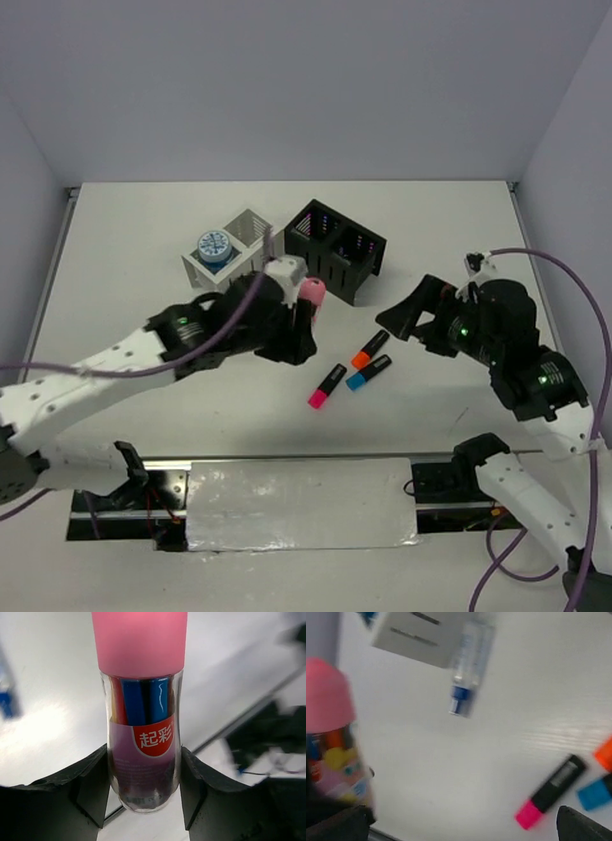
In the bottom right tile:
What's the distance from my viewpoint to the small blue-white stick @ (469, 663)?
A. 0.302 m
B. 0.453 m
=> B
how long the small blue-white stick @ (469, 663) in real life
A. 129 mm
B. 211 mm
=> A
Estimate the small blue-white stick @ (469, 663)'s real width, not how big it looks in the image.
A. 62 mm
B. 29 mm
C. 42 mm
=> C
